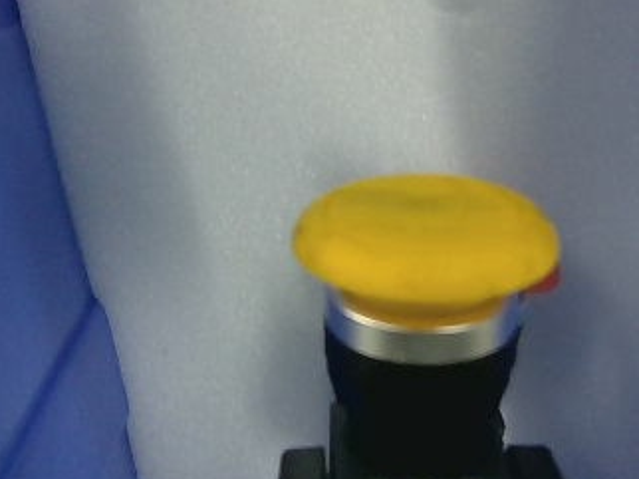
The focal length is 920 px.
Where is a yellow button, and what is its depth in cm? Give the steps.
Position in the image: (419, 249)
Endpoints: (296, 251), (558, 251)
Span in pixels = 558 - 296 = 262 px
Real span ≈ 4.1 cm
Depth = focal length · real span / span in pixels = 920 · 4.1 / 262 = 14.4 cm
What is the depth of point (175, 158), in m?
0.230
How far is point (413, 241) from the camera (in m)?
0.140
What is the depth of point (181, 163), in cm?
23.0
